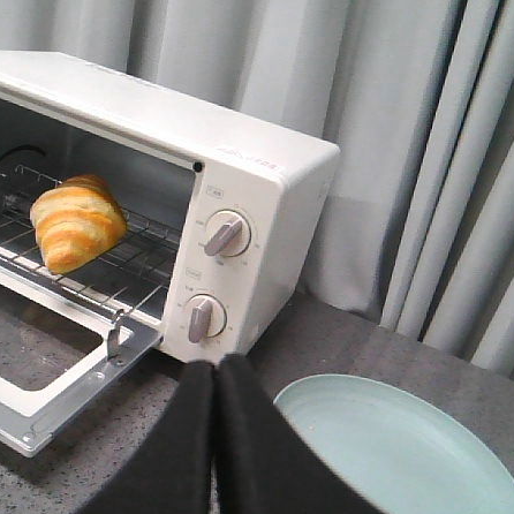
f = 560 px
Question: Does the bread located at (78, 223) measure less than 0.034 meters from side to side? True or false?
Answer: false

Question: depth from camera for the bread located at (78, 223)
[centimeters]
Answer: 48.9 centimeters

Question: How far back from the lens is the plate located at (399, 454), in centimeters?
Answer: 48.2 centimeters

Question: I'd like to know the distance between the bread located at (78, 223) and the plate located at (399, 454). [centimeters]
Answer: 33.8 centimeters

